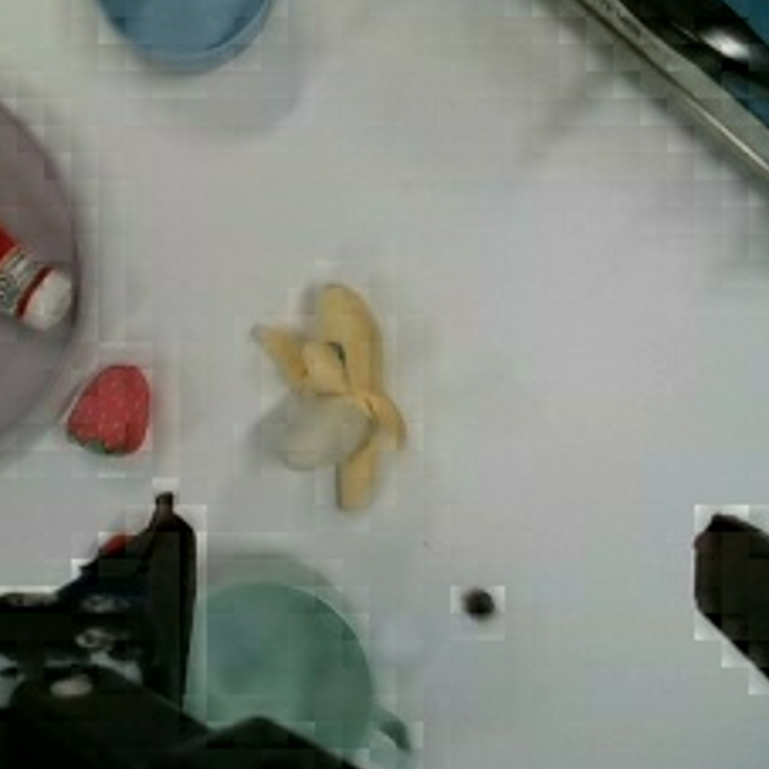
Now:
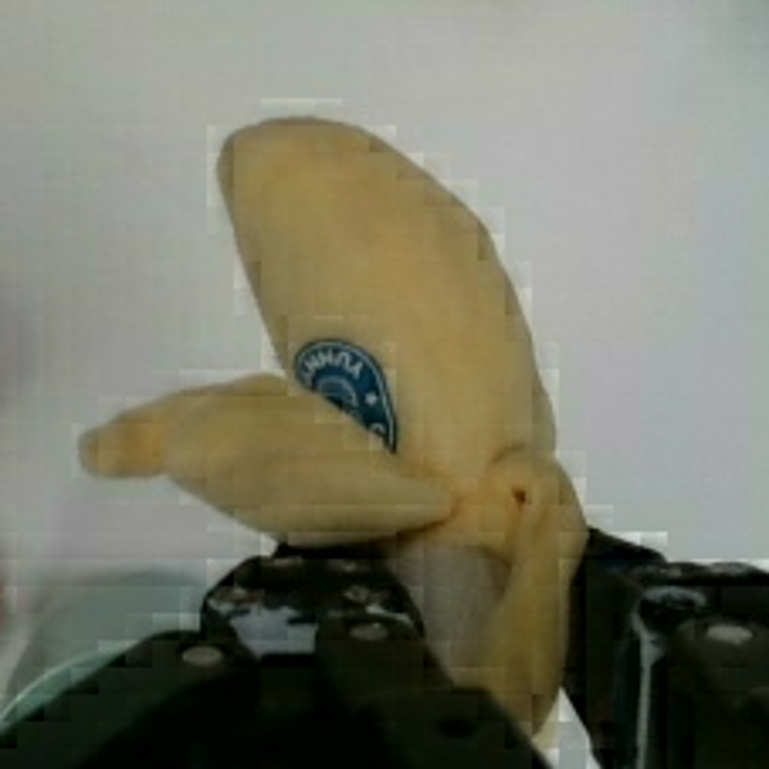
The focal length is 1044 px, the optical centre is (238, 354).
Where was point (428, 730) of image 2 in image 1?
on the gripper
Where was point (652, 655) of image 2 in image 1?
on the gripper
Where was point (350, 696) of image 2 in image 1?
on the gripper
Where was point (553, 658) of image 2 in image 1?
moved
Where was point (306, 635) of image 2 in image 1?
on the gripper
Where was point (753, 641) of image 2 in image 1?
on the gripper
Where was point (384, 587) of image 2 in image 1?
on the gripper
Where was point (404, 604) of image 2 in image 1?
on the gripper
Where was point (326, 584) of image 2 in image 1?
on the gripper
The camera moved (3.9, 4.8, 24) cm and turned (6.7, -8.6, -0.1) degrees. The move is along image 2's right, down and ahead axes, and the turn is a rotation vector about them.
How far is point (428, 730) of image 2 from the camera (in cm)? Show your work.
Match in image 1: it moves with the camera, so can't triangulate
Depth by eye: about 8.5 cm
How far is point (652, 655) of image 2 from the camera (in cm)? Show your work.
Match in image 1: it moves with the camera, so can't triangulate
Depth by eye: about 12.3 cm
